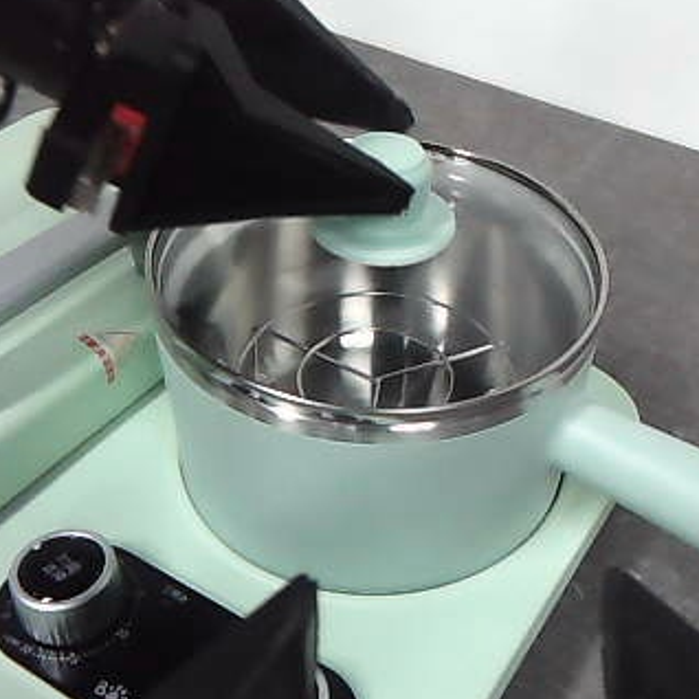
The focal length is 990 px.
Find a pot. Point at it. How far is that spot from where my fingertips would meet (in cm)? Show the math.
Where the fingertips would meet: at (465, 606), depth ≈ 12.3 cm
Pot: at (456, 431), depth ≈ 29.9 cm
Ahead = object depth − fingertip depth = 29.9 − 12.3 = 17.6 cm
Right of the fingertips ≈ -0.1 cm
Down from the fingertips ≈ -1.0 cm
Straight-line distance = √(ahead² + right² + down²) = √(17.6² + (-0.1)² + (-1.0)²) = 17.6 cm
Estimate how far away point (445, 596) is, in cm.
35.1
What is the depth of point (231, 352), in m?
0.375
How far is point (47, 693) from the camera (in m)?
0.312
